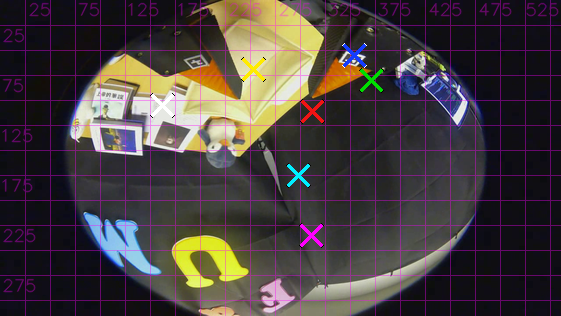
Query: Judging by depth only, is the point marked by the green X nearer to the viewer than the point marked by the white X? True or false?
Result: false
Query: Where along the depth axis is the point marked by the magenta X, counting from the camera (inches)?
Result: roughly 31.0 inches
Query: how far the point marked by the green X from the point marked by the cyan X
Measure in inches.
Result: roughly 35.2 inches
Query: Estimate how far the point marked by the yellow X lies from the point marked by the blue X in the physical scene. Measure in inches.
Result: roughly 15.3 inches
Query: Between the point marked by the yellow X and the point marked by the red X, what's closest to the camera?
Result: the point marked by the yellow X
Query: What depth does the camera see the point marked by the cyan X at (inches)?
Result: roughly 37.5 inches
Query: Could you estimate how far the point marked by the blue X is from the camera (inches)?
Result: roughly 2.2 inches
